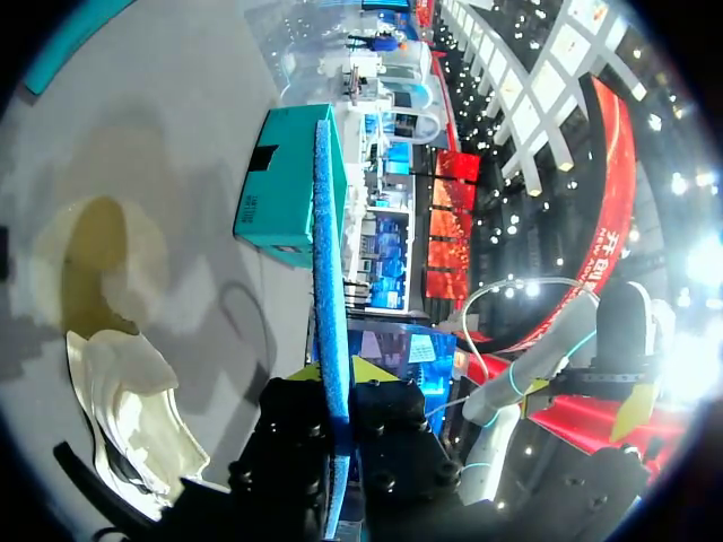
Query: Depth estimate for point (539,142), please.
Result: about 3.548 m
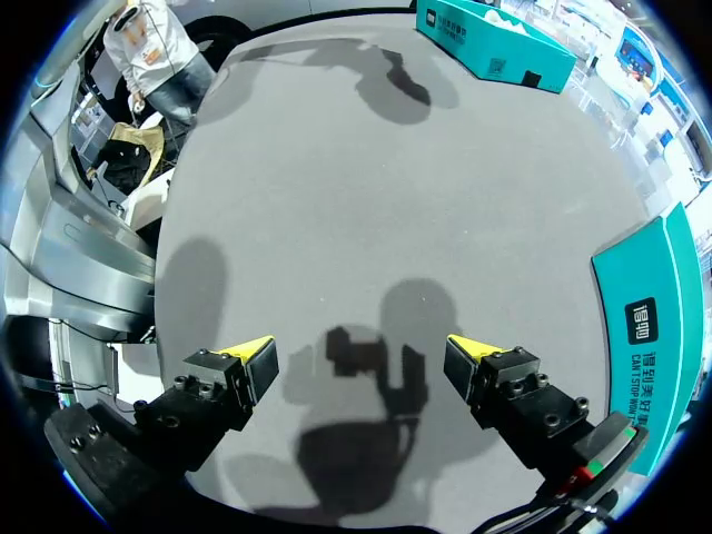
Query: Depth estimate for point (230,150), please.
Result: about 0.309 m
